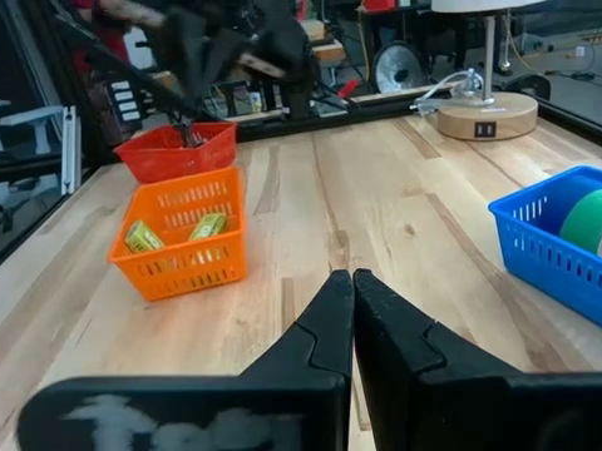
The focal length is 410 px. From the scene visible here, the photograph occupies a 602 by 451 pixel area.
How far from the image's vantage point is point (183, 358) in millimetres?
302

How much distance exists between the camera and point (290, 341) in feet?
0.224

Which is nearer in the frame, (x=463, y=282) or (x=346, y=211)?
(x=463, y=282)

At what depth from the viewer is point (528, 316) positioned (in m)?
0.277

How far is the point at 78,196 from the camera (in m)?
0.626

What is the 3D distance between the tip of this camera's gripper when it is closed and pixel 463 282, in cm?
24.1

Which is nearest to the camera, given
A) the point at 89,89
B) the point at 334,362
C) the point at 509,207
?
the point at 334,362

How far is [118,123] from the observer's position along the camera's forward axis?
74.6 centimetres

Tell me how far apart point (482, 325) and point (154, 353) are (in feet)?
0.789

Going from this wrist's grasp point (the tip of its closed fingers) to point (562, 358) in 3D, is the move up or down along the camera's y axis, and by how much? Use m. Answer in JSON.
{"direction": "down", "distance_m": 0.065}

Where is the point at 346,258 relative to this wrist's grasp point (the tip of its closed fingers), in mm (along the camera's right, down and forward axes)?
(27, 12, 267)

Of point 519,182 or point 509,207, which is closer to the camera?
point 509,207

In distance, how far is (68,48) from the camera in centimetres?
64.7

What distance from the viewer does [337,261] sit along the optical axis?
14.72 inches

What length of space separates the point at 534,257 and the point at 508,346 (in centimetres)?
6.9

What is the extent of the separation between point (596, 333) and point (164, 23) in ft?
1.350

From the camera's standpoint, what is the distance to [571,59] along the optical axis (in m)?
3.637

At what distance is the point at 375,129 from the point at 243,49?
0.340 m

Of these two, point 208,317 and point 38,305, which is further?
point 38,305

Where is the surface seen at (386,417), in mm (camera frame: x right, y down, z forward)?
(16, 36, 75)

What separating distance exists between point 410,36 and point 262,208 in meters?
3.284

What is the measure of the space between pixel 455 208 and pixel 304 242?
162 millimetres

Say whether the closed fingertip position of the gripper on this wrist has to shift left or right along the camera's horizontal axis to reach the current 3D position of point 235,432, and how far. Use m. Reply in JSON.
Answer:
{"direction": "left", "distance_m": 0.021}

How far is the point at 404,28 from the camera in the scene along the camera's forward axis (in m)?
3.221

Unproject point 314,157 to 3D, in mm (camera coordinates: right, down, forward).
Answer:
(21, -103, 613)

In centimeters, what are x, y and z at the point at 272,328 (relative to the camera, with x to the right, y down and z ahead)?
(-2.1, 7.9, 31.3)

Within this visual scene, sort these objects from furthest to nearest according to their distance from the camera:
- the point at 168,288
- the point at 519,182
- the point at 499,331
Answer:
1. the point at 519,182
2. the point at 168,288
3. the point at 499,331
